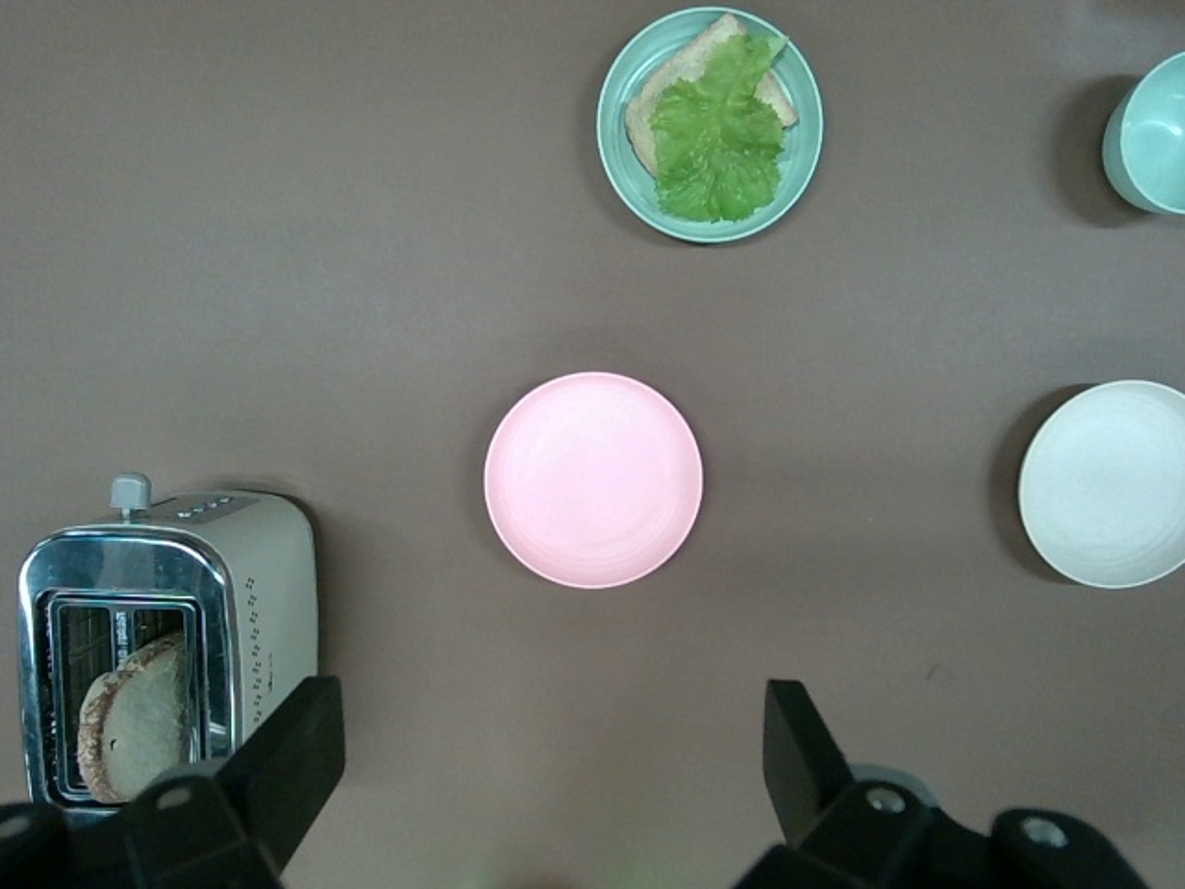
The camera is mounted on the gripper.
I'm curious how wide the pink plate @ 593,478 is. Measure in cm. 20.0
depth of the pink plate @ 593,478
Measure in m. 0.675
